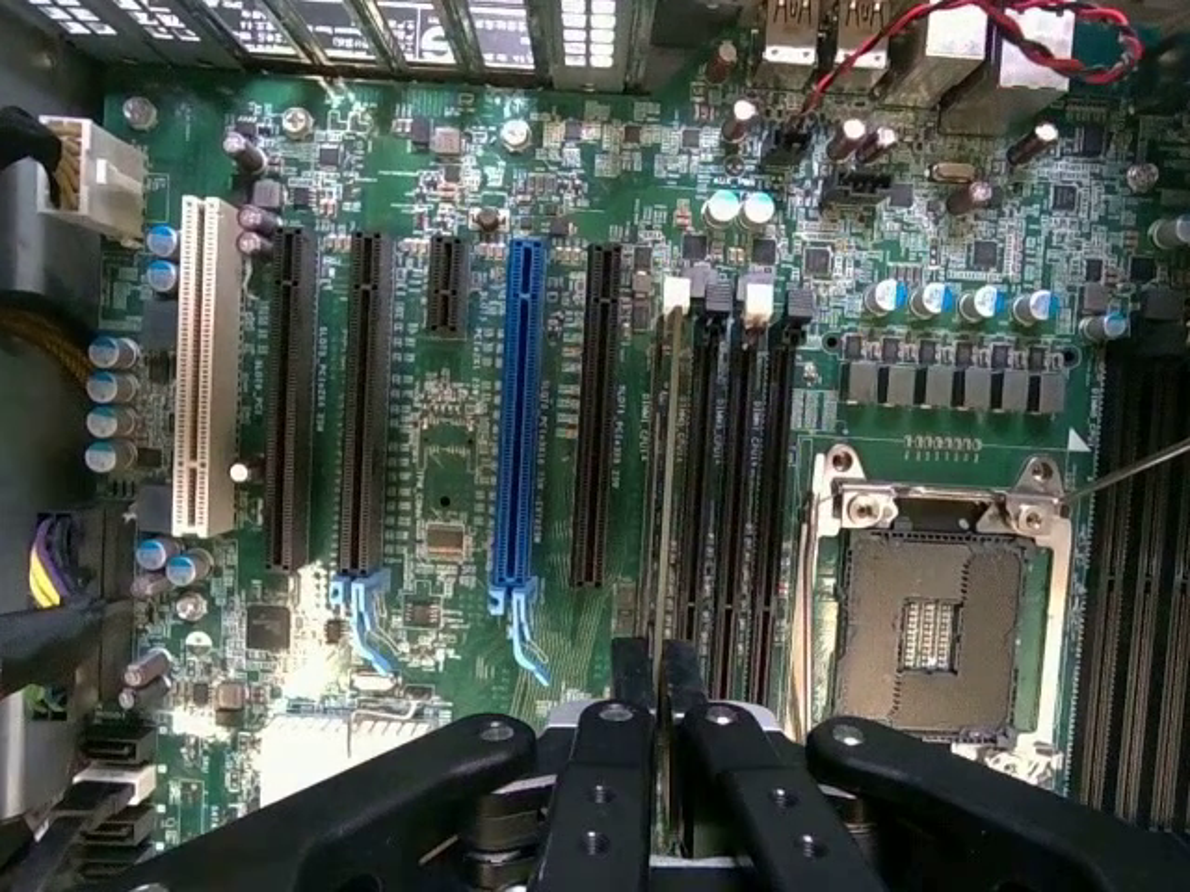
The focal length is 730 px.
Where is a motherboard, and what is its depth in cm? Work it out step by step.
Location: (523, 380)
Opposite edges: (88, 459), (1097, 439)
Size in pixels = sqrt((1097 - 88)^2 + (459 - 439)^2) = 1009 px
Physical size: about 26.8 cm
Distance from the camera = focal length * physical size / size in pixels = 730 * 26.8 / 1009 = 19.4 cm
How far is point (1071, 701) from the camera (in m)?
0.204
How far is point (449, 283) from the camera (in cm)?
18.7
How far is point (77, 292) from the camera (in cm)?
18.6
